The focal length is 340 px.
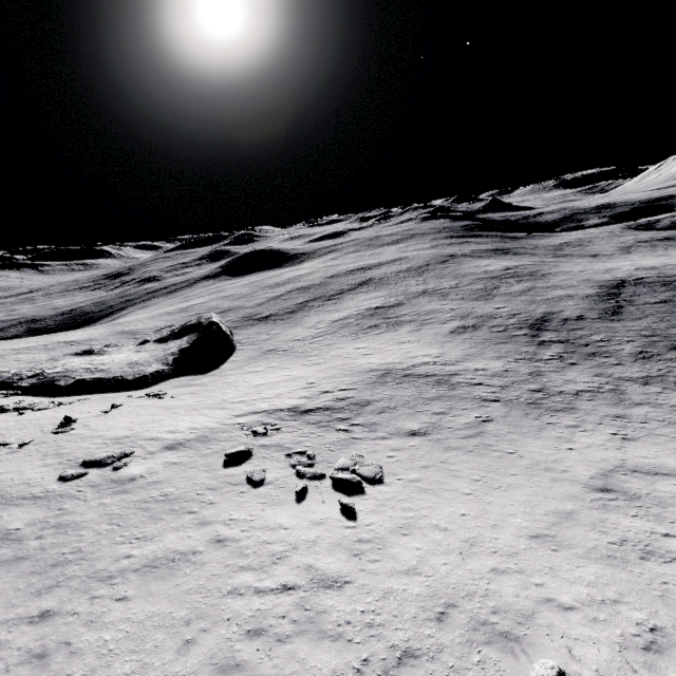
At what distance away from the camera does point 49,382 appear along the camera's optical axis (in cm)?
3278

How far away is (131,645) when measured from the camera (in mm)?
7555

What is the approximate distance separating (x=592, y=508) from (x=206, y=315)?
5356 cm

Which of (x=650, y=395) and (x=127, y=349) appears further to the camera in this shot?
(x=127, y=349)

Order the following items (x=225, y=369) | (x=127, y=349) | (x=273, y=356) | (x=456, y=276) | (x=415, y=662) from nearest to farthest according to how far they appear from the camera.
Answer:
1. (x=415, y=662)
2. (x=225, y=369)
3. (x=273, y=356)
4. (x=127, y=349)
5. (x=456, y=276)

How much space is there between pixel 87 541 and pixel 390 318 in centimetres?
4098

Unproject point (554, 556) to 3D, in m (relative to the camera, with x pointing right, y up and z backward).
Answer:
(6.40, -6.46, -10.01)

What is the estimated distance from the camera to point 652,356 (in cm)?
2734

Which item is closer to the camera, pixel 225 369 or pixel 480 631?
pixel 480 631

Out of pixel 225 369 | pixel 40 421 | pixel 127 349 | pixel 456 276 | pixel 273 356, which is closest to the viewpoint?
pixel 40 421

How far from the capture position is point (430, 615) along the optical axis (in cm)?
811

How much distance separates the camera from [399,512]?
12008 mm

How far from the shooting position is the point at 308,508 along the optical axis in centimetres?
1229

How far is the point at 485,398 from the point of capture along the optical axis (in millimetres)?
21969

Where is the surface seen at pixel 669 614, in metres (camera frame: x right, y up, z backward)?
(8.09, -6.75, -8.26)

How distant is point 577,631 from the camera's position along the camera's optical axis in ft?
25.5

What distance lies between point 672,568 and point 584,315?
3347 centimetres

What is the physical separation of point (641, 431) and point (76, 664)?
79.8 ft

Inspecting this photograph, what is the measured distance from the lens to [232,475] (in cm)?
1464

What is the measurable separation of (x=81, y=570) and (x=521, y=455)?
56.2ft

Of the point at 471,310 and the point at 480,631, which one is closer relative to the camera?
the point at 480,631

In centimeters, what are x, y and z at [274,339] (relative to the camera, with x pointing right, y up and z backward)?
(-971, -24, -5134)

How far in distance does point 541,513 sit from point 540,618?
454 cm
